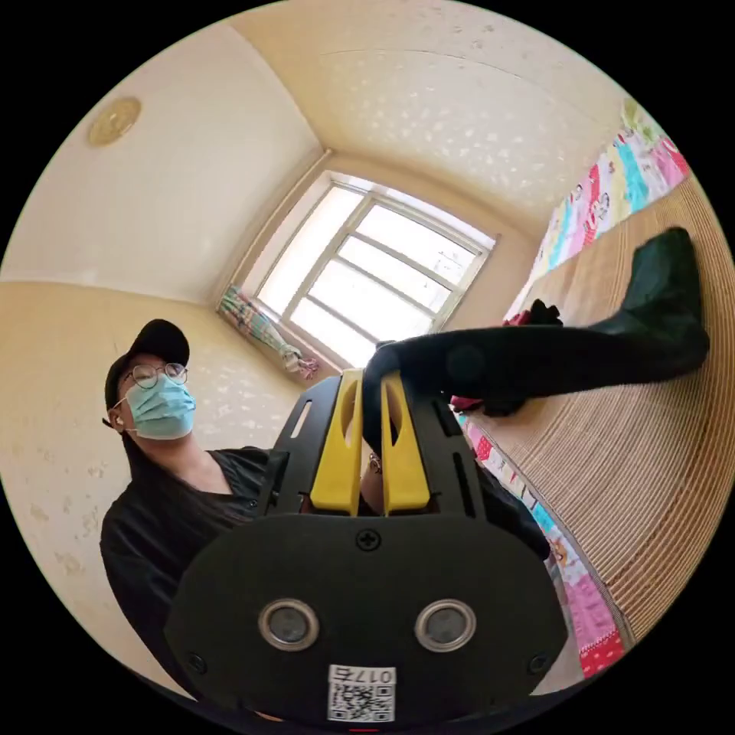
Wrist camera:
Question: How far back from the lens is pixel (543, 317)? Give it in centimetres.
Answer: 48.8cm

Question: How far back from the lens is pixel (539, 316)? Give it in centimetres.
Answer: 49.8cm

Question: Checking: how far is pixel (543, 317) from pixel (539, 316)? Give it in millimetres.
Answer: 13mm

